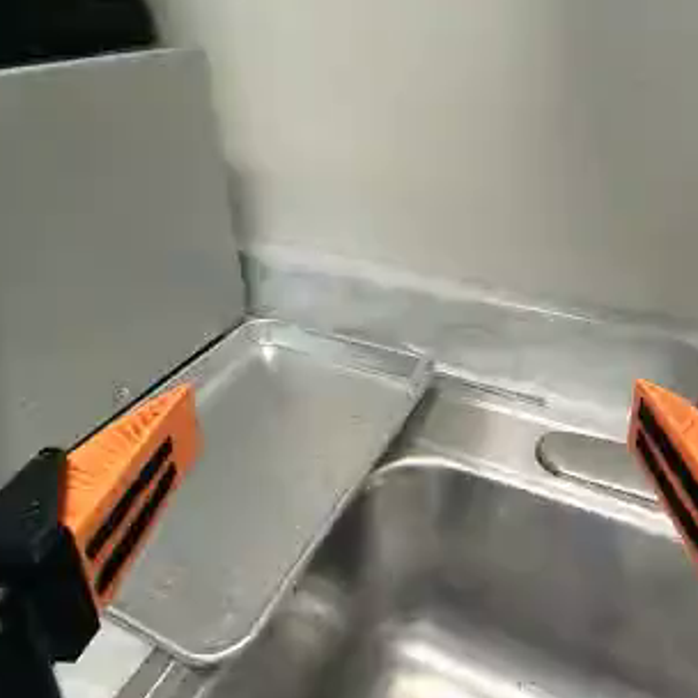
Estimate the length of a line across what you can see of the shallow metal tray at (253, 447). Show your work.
Physical span ≈ 31.8 cm
Edge pixels: (132, 624), (331, 335)
Span in the image = √((331 − 132)² + (624 − 335)²) = 351 px
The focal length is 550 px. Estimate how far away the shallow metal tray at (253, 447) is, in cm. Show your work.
Depth = focal length × physical span / span in the image = 550 × 31.8 / 351 = 49.8 cm
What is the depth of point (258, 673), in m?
0.35
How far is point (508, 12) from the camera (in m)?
0.45
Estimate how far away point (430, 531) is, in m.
0.49
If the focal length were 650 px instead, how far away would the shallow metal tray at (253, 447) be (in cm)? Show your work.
Depth = focal length × physical span / span in the image = 650 × 31.8 / 351 = 58.9 cm
